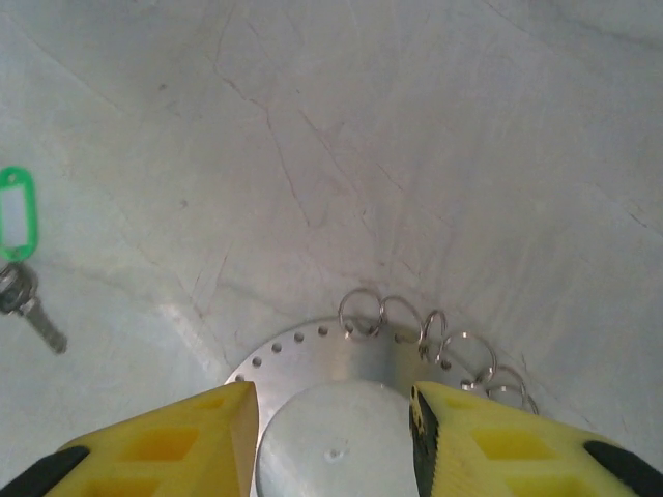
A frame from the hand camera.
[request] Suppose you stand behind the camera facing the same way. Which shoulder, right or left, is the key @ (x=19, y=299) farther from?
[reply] right
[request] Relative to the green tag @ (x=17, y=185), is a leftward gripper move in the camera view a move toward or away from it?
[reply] toward
